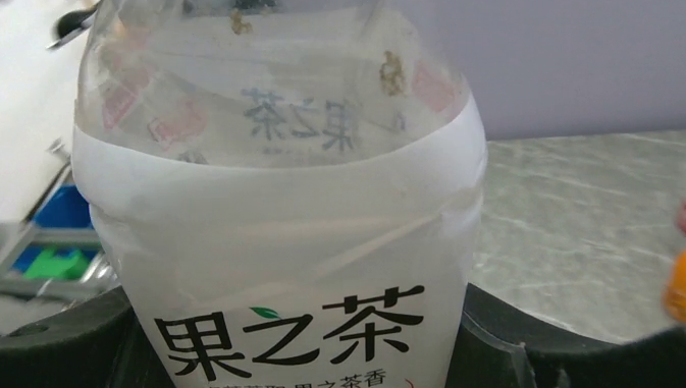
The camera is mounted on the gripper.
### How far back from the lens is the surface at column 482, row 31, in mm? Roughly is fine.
It's roughly 676 millimetres from the lens.

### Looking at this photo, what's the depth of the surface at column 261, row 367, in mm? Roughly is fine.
That's 77 millimetres.

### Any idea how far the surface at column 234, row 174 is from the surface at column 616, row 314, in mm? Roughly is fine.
My estimate is 600 millimetres.

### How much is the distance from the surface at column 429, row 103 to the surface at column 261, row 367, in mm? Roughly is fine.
That's roughly 53 millimetres.

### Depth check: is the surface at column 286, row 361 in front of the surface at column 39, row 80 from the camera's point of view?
Yes.

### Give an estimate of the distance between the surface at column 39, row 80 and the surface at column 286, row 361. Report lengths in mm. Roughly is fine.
Around 3042 millimetres, point to point.

